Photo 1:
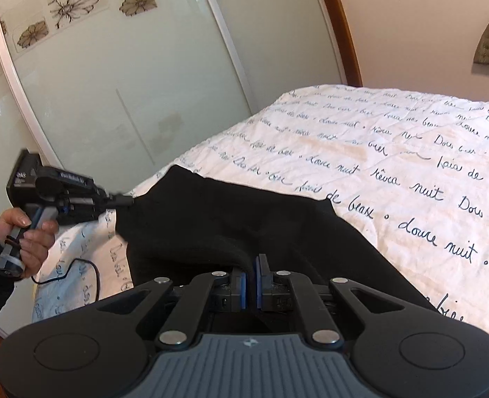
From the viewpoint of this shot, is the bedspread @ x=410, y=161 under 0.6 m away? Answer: yes
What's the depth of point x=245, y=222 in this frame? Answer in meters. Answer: 0.319 m
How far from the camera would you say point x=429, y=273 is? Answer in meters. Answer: 0.182 m
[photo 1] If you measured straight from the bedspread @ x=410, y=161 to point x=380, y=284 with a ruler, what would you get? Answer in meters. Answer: 0.212 m
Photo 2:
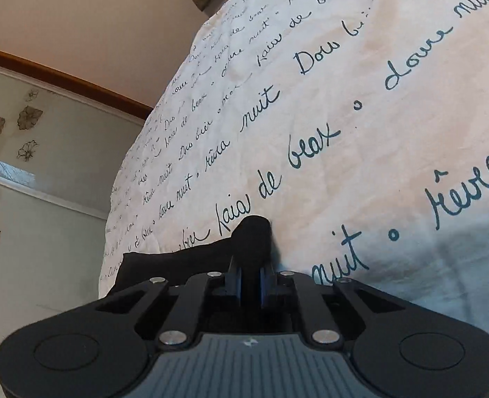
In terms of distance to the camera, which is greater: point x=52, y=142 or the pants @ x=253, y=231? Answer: point x=52, y=142
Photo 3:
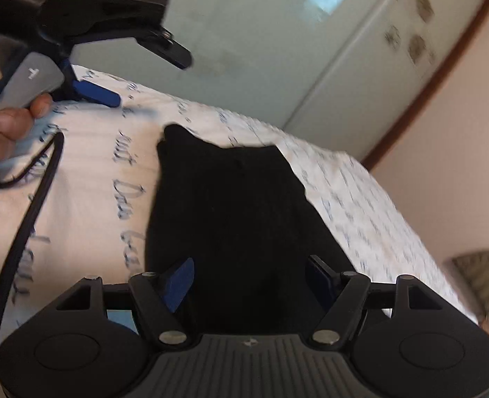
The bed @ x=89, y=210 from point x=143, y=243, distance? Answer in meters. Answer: 0.040 m
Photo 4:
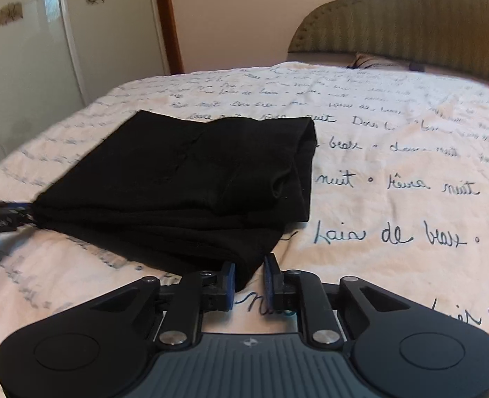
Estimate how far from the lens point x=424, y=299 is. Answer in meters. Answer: 0.118 m
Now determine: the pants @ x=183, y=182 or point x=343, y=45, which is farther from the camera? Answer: point x=343, y=45
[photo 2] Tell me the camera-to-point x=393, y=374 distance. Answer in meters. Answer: 0.039 m
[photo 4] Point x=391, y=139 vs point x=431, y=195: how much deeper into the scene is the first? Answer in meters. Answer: 0.084 m
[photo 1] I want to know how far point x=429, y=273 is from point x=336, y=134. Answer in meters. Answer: 0.322 m
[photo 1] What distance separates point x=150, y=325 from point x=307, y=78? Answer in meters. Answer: 1.370 m
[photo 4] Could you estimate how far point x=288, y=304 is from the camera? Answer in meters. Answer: 0.094 m
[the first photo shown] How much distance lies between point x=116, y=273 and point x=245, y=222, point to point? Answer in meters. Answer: 0.201 m
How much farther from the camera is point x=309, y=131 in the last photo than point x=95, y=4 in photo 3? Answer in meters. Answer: 0.137 m
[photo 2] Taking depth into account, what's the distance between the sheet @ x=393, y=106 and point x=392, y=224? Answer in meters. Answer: 0.057 m
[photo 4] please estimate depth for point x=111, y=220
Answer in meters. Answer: 0.189 m
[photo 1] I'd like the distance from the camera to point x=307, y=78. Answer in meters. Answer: 1.214 m
